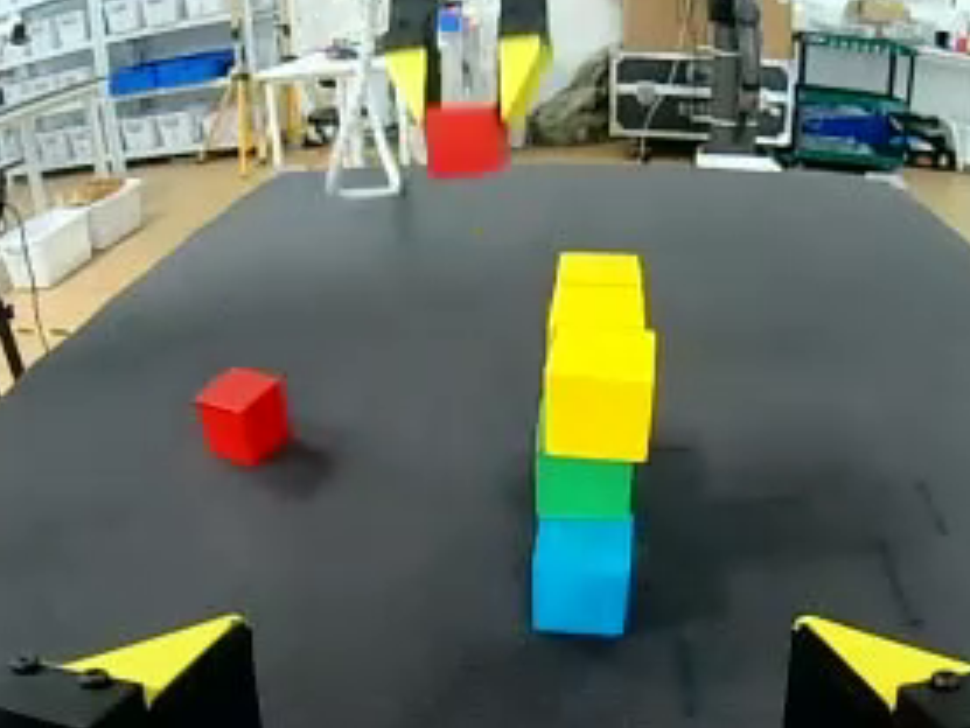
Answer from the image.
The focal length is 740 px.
Suppose a person claims the red cube at (239, 411) is closer to the lens than the yellow cube at (600, 386). Is that person wrong or right? Answer: wrong
If the camera were focused on the red cube at (239, 411), would switching to the yellow cube at (600, 386) mean focusing nearer? Answer: yes
Which edge should a side-to-side scan start from, left or right, if the red cube at (239, 411) is meant to come ahead of the yellow cube at (600, 386)? Answer: left
Leave the rightmost of the two items and take the other. Which one gets taken, the red cube at (239, 411) or the yellow cube at (600, 386)? Answer: the red cube
